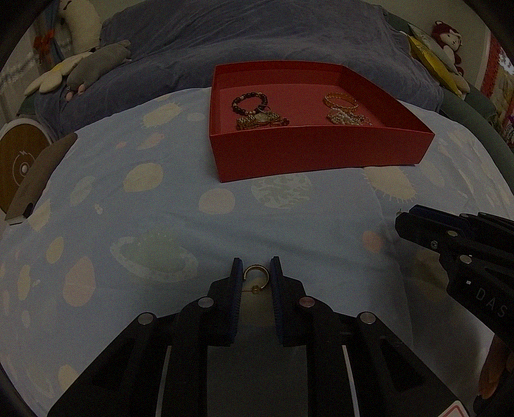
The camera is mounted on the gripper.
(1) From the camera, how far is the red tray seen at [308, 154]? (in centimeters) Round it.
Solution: 16 centimeters.
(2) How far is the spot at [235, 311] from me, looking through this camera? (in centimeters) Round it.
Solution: 8 centimeters.
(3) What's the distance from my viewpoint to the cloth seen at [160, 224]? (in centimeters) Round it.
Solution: 14 centimeters.
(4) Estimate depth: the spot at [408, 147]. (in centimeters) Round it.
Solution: 16 centimeters.
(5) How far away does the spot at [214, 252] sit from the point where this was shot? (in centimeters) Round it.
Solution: 13 centimeters.
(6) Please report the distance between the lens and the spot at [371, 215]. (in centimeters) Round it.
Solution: 15 centimeters.
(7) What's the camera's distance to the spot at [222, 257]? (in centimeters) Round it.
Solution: 13 centimeters.
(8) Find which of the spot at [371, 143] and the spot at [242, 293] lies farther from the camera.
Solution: The spot at [371, 143].
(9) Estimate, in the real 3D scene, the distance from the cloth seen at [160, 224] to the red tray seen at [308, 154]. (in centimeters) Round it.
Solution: 13 centimeters.
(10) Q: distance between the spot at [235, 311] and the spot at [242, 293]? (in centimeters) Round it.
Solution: 4 centimeters.
